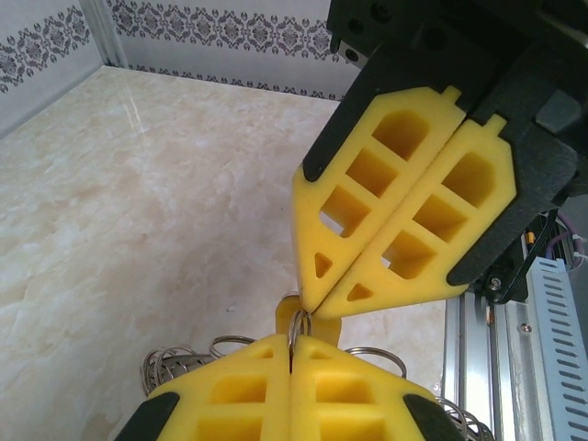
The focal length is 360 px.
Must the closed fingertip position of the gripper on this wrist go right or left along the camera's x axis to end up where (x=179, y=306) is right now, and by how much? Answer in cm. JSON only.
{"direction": "left", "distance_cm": 11.6}

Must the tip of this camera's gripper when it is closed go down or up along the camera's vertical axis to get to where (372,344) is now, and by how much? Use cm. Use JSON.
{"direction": "down", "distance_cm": 8.5}

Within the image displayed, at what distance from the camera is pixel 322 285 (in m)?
0.096

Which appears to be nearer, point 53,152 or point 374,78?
point 374,78

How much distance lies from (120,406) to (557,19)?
38.0cm

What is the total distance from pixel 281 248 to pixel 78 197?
29.6 cm

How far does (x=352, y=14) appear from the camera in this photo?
0.108m

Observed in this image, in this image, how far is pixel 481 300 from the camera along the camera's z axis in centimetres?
38.4

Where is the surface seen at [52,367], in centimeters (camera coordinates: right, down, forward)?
(-22.5, 13.7, 34.2)

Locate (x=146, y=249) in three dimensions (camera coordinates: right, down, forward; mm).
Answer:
(-171, 31, 435)

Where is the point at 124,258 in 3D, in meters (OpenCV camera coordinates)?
(-0.193, 0.042, 0.426)

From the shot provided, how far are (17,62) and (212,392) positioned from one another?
2.600 ft

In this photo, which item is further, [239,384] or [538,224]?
[538,224]

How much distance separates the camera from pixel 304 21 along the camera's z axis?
25.17 inches

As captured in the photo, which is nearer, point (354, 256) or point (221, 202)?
point (354, 256)

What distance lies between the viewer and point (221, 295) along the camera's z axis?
39.2cm

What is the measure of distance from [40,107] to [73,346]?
52.0 cm

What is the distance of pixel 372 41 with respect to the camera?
112mm

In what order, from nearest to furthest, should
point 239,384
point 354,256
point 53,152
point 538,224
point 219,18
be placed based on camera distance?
point 239,384
point 354,256
point 538,224
point 53,152
point 219,18

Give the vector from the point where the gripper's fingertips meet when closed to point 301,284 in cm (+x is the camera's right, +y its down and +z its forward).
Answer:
(0.3, -1.8, 0.4)

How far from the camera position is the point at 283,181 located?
1.678 ft

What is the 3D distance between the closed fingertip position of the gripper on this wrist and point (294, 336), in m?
0.007

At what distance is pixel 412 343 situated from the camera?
354 mm

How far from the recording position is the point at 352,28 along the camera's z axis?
0.379 feet

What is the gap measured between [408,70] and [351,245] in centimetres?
4.5

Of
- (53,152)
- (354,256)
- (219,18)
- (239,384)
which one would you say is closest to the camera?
(239,384)

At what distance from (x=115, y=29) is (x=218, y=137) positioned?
1.393ft
